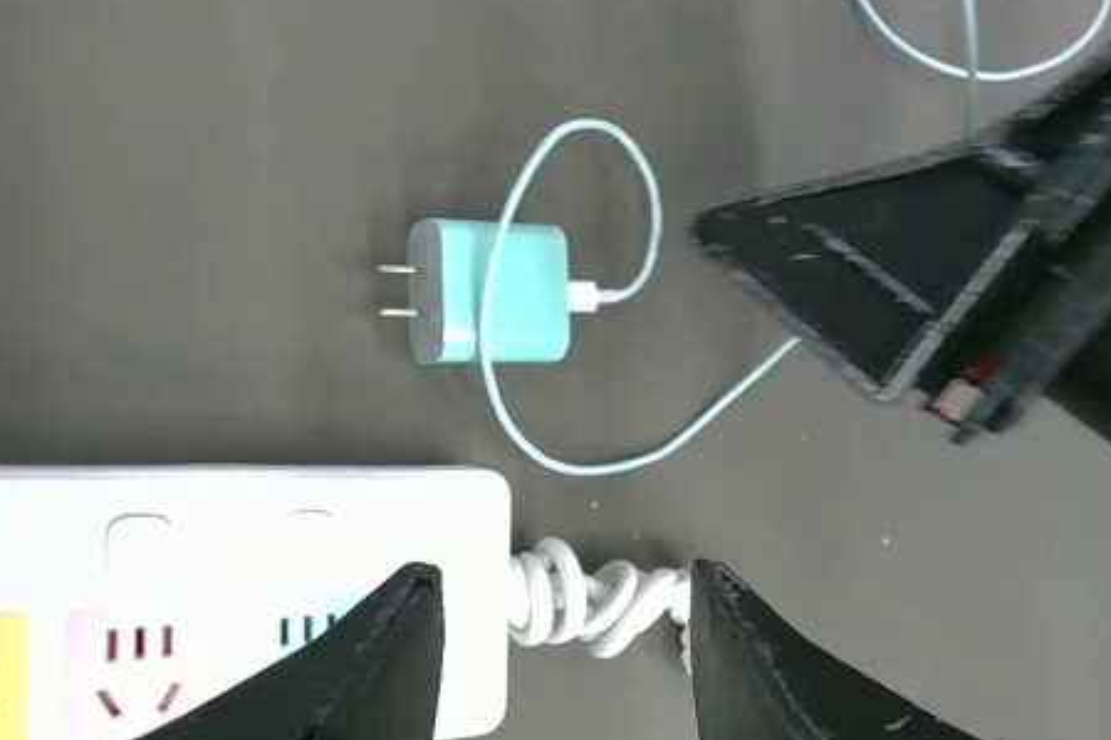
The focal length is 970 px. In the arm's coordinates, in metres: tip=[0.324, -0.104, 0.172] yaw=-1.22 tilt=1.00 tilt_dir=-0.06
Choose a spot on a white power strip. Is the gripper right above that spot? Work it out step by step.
White power strip: at (18, 619)
Going straight down, the gripper lands at: (322, 540)
Error right in the image ≈ -0.072 m
Error up in the image ≈ -0.016 m
Image right, in the arm's axes = (cos(yaw), sin(yaw)) = (cos(-1.22), sin(-1.22)) = (0.344, -0.939)
Image up, in the arm's axes = (-sin(yaw), cos(yaw)) = (0.939, 0.344)
Move = error right × image right + error up × image up = -0.072 × (0.344, -0.939) + (-0.016) × (0.939, 0.344) = (-0.040, 0.062) m
Target = tip + move = (0.324, -0.104) + (-0.040, 0.062) = (0.284, -0.042) m
Length of the move = √((-0.040)² + 0.062²) = 0.074 m
Lined up (within 0.02 m)? 0.074 ≥ 0.02, so no
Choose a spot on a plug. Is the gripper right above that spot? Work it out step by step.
Plug: at (535, 298)
Going straight down, the gripper lands at: (322, 540)
Error right in the image ≈ 0.065 m
Error up in the image ≈ 0.071 m
Image right, in the arm's axes = (cos(yaw), sin(yaw)) = (cos(-1.22), sin(-1.22)) = (0.344, -0.939)
Image up, in the arm's axes = (-sin(yaw), cos(yaw)) = (0.939, 0.344)
Move = error right × image right + error up × image up = 0.065 × (0.344, -0.939) + 0.071 × (0.939, 0.344) = (0.089, -0.037) m
Target = tip + move = (0.324, -0.104) + (0.089, -0.037) = (0.413, -0.141) m
Length of the move = √(0.089² + (-0.037)²) = 0.096 m
Lined up (within 0.02 m)? 0.096 ≥ 0.02, so no
